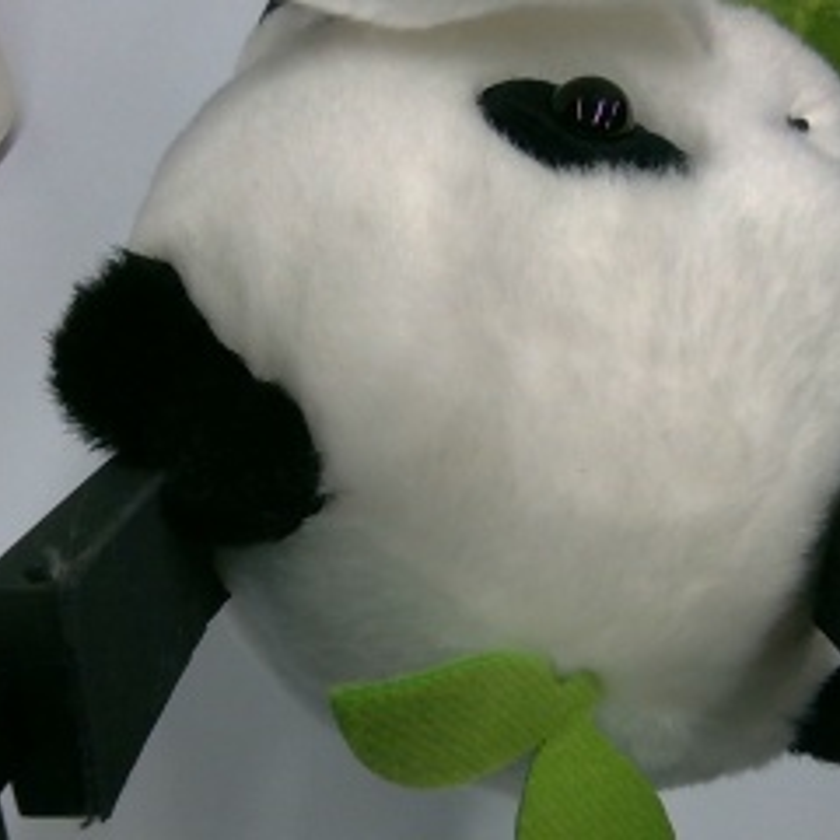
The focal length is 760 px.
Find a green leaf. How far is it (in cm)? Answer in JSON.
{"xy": [488, 726], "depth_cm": 7.9}
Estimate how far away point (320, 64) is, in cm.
8.1
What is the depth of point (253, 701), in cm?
19.6
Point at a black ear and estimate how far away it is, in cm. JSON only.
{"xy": [166, 397], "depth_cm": 8.2}
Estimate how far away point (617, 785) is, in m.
0.075
